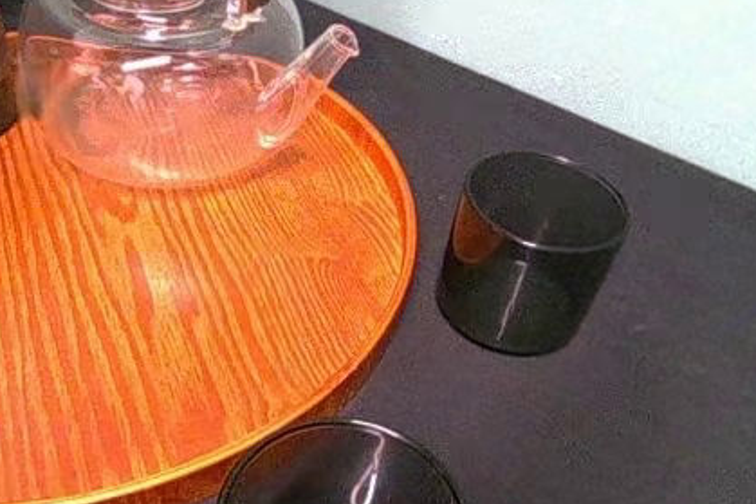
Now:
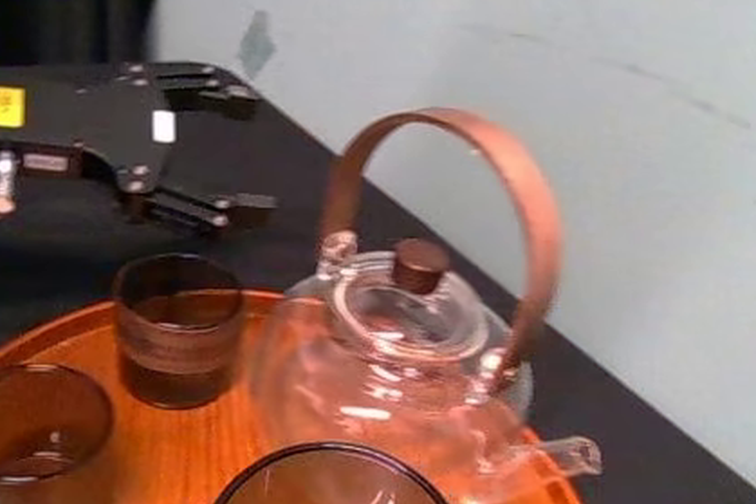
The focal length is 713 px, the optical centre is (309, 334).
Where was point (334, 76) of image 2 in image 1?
out of view
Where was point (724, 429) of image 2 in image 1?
[516, 59]
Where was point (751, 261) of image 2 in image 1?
out of view
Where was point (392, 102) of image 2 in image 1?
out of view
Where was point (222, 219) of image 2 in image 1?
out of view
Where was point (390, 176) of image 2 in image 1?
out of view
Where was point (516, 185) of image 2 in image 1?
out of view
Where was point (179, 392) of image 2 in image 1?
out of view
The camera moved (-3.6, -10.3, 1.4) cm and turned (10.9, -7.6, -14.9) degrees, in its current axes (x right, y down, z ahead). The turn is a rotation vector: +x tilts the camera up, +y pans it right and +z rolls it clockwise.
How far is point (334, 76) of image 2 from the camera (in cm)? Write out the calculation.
Match in image 1: out of view, so can't triangulate
Estimated depth ≈ 70.9 cm
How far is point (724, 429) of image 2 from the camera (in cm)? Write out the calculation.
Match in image 1: (516, 59)
Lens distortion: small
Without the rotation = (516, 59) rotated by (-10.9, 7.6, 14.9) degrees = (658, 268)
Shift in y = 268 - 429 = -161 px
Pixels from centre = 268 - 334 = -66 px
Depth = (focal length * move down - pixels from centre * move ahead) / shift = (713 * (-10.3) - (-66) * 1.4) / (-161) = (-7343.9 - (-92.4)) / (-161) = -7251.5 / (-161) = 45.0 cm
